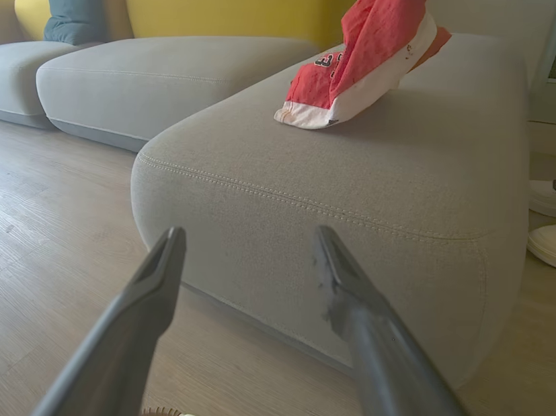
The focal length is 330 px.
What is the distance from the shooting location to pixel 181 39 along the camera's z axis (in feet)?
4.067

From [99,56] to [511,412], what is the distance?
1522mm

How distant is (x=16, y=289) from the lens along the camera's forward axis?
739 mm

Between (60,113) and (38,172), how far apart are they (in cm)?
28.5

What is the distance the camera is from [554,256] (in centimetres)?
74.0

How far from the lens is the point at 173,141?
0.514 meters

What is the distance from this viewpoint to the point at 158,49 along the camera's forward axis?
3.695 feet

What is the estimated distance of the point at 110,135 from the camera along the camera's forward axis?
121.9 cm

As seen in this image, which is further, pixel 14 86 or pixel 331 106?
pixel 14 86

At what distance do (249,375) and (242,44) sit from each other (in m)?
0.979

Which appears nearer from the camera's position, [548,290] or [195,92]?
[548,290]

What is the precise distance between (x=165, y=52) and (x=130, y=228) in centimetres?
61.4

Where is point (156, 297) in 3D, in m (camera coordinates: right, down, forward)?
(-0.029, 0.021, 0.078)

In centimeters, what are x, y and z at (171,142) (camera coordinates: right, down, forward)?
(-16.9, -10.4, 51.2)

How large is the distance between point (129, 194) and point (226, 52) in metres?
0.554

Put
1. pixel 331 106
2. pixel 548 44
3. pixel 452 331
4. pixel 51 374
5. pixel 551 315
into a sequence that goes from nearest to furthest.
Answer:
pixel 452 331
pixel 331 106
pixel 51 374
pixel 551 315
pixel 548 44

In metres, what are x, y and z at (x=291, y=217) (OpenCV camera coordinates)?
(0.015, 0.011, 0.388)

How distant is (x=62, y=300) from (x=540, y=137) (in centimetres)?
164.4

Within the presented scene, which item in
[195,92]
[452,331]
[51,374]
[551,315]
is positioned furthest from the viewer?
[195,92]

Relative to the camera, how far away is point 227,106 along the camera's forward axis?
0.583m

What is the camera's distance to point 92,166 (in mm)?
1215

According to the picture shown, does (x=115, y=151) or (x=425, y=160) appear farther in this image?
(x=115, y=151)

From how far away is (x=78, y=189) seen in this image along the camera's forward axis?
3.571 ft
